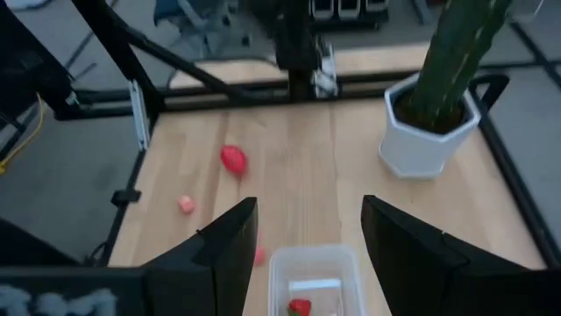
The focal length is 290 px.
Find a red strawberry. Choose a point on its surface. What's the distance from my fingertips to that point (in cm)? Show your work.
Where the fingertips would meet: at (308, 208), depth ≈ 10.9 cm
Red strawberry: at (232, 156), depth ≈ 55.7 cm
Ahead = object depth - fingertip depth = 55.7 - 10.9 = 44.8 cm
Right of the fingertips ≈ -10.6 cm
Down from the fingertips ≈ -2.5 cm
Total distance = √(ahead² + right² + down²) = √(44.8² + (-10.6)² + (-2.5)²) = 46.1 cm
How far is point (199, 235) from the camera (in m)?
0.073
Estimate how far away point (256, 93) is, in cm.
68.2
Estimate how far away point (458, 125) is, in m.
0.433
